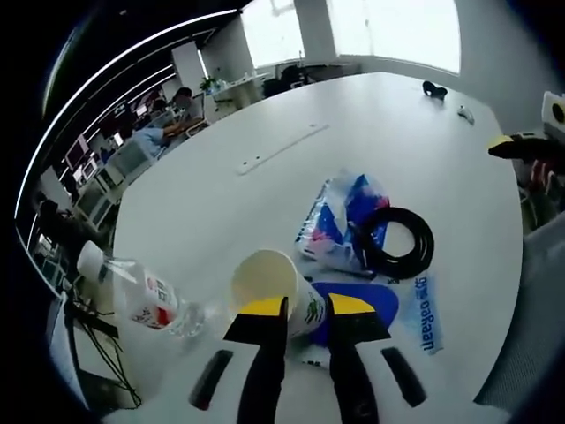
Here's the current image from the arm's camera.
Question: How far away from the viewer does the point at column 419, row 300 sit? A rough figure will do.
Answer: 6 in

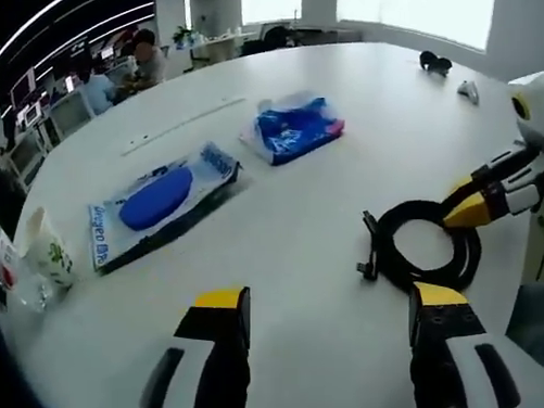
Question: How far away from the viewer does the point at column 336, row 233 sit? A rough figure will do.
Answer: 8 in

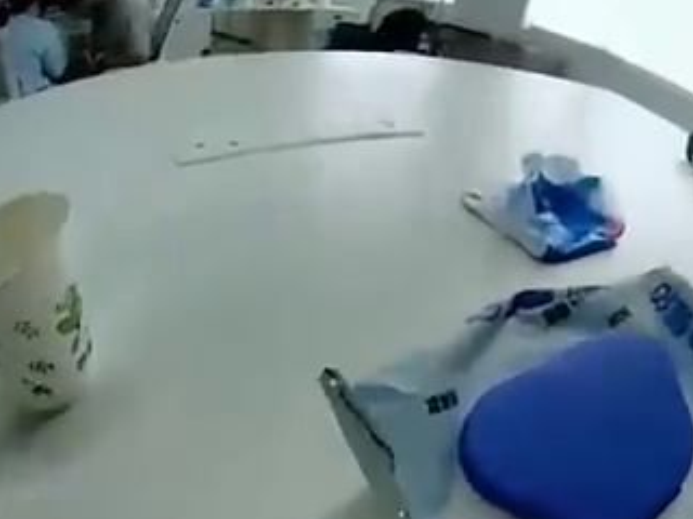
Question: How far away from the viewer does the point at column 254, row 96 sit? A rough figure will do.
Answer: 24 in

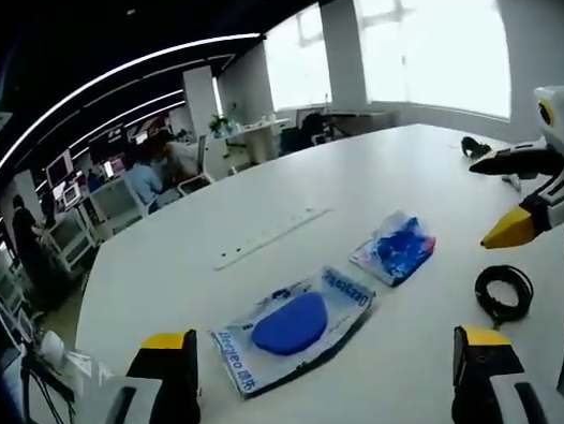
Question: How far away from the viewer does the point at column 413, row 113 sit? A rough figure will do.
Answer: 78 in

